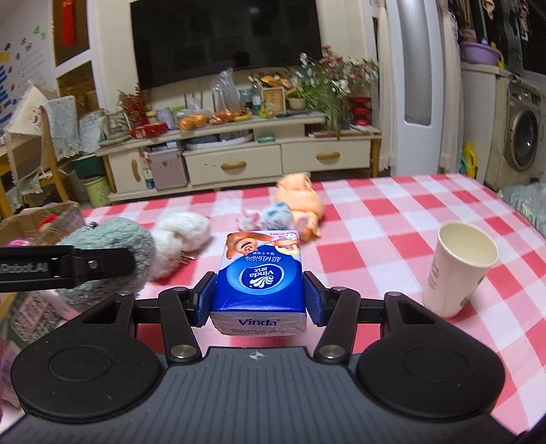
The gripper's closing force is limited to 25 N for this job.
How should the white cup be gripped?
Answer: Grip it gently around the sides so that it does not get crushed or tip over.
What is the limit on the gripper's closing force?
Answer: The closing force is limited to 25 N.
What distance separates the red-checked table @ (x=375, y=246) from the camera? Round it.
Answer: Depth: 30 cm.
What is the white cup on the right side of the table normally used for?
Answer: Holding drinks
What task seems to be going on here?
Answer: The gripper seems to be picking up or moving a blue and white packet at the table.
